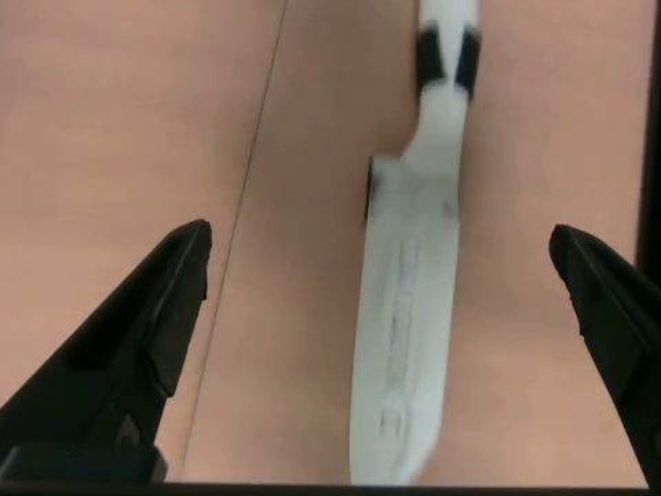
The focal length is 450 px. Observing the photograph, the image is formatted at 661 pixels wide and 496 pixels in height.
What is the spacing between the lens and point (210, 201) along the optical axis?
223 mm

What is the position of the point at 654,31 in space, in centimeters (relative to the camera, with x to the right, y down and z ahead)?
(17.7, -11.8, 23.6)

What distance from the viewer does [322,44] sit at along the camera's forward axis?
0.23 m

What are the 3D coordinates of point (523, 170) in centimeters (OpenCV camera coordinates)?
(9.9, -4.0, 22.5)

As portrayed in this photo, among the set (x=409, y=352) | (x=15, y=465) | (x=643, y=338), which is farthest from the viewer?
(x=409, y=352)

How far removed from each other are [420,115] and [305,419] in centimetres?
15.4

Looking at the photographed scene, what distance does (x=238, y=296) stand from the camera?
21.6 centimetres

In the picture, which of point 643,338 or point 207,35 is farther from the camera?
point 207,35

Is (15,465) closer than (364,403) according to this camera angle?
Yes

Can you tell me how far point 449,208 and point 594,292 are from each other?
11.4 centimetres

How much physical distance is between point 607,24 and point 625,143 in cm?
6.9

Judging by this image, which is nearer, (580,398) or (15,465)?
(15,465)

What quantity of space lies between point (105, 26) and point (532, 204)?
0.24 meters

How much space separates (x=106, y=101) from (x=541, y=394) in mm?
258

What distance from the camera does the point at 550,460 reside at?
0.677ft

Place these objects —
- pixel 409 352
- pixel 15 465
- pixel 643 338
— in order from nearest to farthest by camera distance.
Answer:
pixel 15 465 → pixel 643 338 → pixel 409 352

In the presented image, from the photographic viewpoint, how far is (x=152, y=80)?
0.761 feet

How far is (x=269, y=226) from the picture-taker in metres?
0.22

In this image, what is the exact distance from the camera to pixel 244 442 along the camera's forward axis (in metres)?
0.21

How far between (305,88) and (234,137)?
0.143 ft

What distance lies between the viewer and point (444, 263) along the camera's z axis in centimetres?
20.6

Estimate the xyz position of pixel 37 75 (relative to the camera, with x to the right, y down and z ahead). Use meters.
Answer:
(-0.148, -0.087, 0.233)

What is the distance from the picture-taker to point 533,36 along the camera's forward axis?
0.24 metres
